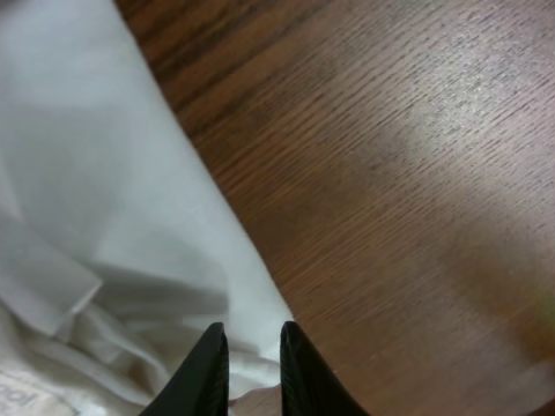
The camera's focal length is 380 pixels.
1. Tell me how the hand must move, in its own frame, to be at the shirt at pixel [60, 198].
Shift 0.061 m to the left, 0.024 m up and 0.035 m forward.
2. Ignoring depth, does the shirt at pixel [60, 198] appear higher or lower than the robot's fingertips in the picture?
In the picture, the shirt at pixel [60, 198] appears higher than the robot's fingertips.
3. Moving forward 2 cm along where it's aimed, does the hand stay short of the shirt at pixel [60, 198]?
Yep.
